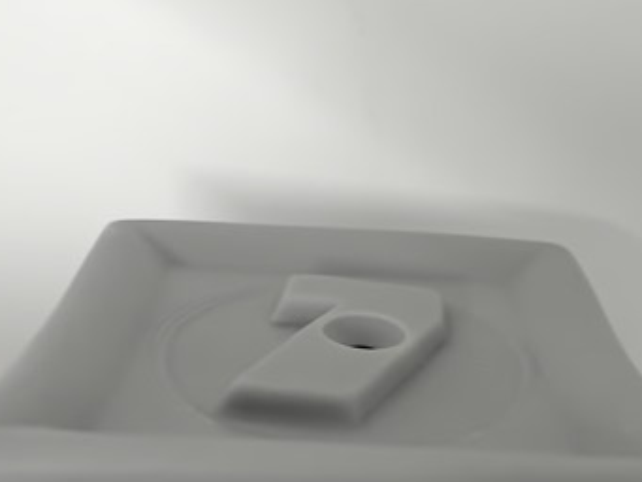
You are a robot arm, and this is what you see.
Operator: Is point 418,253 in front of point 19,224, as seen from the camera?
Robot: yes
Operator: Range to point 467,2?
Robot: Somewhere near 12.8 cm.
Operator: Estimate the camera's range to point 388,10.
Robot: Depth: 12.8 cm.
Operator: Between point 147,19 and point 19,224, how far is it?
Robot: Roughly 3.5 cm.
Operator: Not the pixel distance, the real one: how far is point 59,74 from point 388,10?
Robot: 4.6 cm
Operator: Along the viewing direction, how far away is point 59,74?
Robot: I'd say 13.3 cm.
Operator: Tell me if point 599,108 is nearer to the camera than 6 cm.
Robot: no
